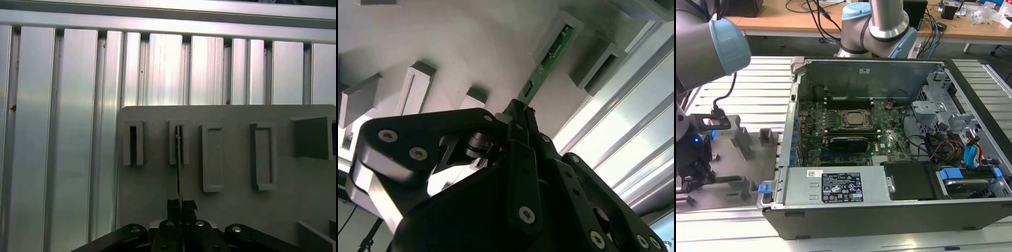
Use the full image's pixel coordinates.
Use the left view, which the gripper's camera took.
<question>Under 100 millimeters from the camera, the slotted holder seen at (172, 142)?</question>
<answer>no</answer>
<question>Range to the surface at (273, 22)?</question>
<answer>approximately 203 millimeters</answer>
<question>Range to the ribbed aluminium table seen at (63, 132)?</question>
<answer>approximately 191 millimeters</answer>
